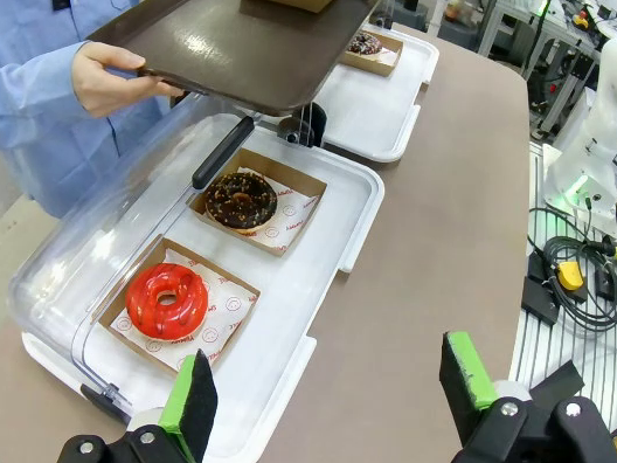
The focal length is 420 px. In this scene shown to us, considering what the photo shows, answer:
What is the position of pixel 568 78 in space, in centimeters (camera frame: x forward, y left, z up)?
(191.7, -143.7, 82.8)

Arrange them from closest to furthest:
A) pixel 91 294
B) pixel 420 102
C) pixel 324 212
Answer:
pixel 91 294 → pixel 324 212 → pixel 420 102

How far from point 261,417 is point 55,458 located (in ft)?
0.763

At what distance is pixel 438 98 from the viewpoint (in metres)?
0.803

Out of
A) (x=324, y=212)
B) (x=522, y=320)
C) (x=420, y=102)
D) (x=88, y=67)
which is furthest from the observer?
(x=420, y=102)

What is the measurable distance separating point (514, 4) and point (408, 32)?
2.959 feet

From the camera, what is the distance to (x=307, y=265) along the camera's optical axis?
20.64 inches

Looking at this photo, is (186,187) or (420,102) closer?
(186,187)

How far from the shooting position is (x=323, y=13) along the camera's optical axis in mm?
556

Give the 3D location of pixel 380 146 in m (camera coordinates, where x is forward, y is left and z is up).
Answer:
(0.675, -0.118, 0.137)

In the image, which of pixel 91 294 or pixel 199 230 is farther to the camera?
pixel 199 230

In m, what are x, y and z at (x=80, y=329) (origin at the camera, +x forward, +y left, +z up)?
(0.399, 0.243, -0.105)

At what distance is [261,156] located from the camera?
0.583m

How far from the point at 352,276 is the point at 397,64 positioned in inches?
20.94

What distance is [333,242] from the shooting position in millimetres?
551

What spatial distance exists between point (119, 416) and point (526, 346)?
656 millimetres

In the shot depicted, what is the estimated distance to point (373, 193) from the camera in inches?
23.22

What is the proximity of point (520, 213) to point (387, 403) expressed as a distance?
403 mm

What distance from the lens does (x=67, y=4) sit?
0.457 meters

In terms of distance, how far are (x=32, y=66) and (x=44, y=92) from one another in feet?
0.137

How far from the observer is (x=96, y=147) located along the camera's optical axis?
1.921 feet

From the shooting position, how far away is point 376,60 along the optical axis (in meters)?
0.790

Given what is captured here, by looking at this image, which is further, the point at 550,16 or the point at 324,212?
the point at 550,16
